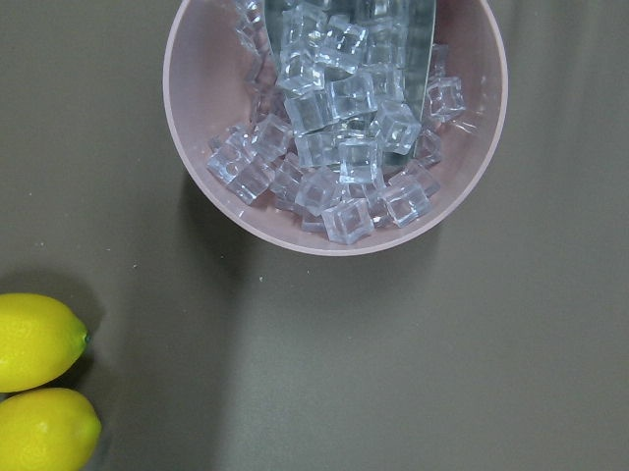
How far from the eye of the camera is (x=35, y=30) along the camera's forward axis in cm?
35.3

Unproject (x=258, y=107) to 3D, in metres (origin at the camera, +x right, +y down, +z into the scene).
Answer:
(-0.042, -0.094, 0.338)

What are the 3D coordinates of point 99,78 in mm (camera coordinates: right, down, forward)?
(-169, -122, 355)

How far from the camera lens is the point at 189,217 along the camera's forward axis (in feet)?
1.174

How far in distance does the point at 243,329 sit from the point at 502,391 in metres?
0.214

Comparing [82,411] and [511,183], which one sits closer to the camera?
[82,411]

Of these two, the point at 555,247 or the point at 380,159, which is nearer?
the point at 380,159

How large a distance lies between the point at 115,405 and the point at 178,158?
0.201m

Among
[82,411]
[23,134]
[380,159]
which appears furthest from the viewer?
[23,134]

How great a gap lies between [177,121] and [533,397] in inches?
13.39

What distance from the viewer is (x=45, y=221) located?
0.355 metres

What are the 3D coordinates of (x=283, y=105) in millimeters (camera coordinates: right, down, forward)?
(-22, -86, 305)

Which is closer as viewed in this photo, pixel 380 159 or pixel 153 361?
pixel 380 159

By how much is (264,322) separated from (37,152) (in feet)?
0.728

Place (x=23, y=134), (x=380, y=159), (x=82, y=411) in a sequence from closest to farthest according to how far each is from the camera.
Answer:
(x=380, y=159) < (x=82, y=411) < (x=23, y=134)

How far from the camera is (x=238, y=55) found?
1.074 ft

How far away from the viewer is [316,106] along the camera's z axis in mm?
275

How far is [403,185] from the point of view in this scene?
0.954ft

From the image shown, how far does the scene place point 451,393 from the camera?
365 millimetres

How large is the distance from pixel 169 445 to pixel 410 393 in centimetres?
19.5

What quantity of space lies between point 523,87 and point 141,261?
0.334 meters

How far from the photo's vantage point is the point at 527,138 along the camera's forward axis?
1.195 ft

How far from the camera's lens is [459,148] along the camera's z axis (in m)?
0.305
